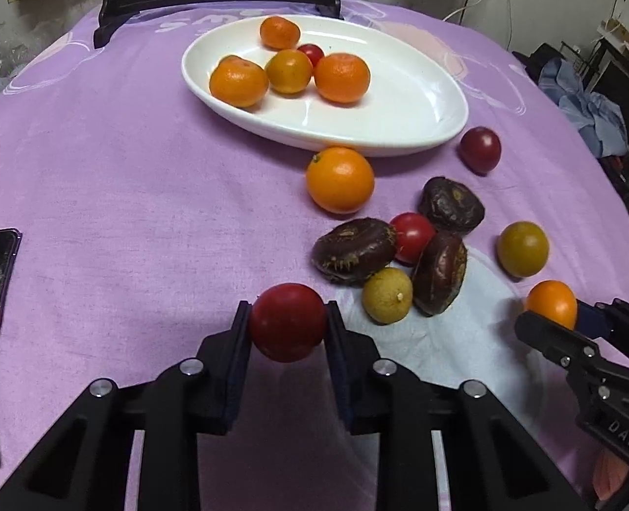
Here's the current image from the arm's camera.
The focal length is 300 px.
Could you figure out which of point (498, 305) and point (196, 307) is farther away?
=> Point (498, 305)
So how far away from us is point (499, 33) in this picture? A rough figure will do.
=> ~835 mm
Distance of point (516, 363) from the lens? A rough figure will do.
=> ~150 mm
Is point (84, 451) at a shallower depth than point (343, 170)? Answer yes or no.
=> Yes
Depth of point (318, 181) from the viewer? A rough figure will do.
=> ~157 mm
